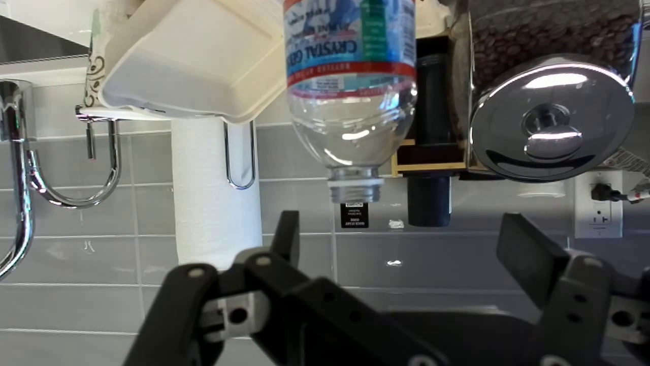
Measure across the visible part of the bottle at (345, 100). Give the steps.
Actual size ≈ 6.1 cm
Endpoints: (287, 102), (416, 99)
Apparent size = √((416 - 287)² + (102 - 99)²) = 129 px
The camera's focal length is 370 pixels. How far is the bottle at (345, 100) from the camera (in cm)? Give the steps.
Distance from the camera = focal length · actual size / apparent size = 370 · 6.1 / 129 = 17.5 cm
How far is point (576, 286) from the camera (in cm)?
9.6
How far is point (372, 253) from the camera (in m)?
0.666
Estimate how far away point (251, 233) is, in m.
0.562
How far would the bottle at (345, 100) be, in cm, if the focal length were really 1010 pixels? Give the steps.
Distance from the camera = focal length · actual size / apparent size = 1010 · 6.1 / 129 = 47.8 cm
